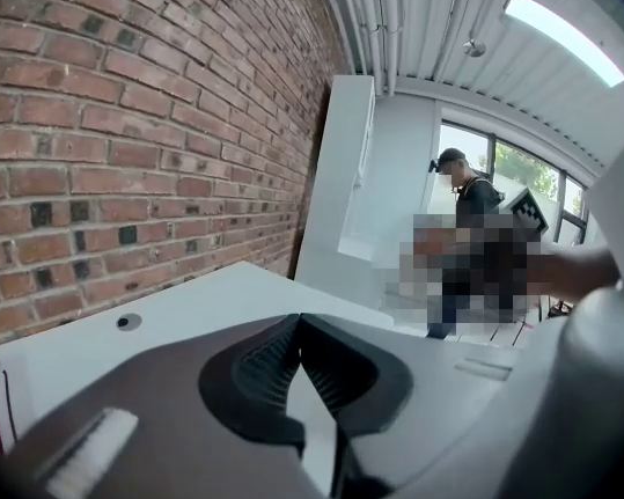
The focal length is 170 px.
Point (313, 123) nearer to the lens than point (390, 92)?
yep
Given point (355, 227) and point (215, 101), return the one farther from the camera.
point (355, 227)
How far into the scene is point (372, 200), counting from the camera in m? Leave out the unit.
2.09
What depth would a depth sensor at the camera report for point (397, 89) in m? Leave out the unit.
1.62
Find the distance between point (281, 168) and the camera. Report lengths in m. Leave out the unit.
0.78
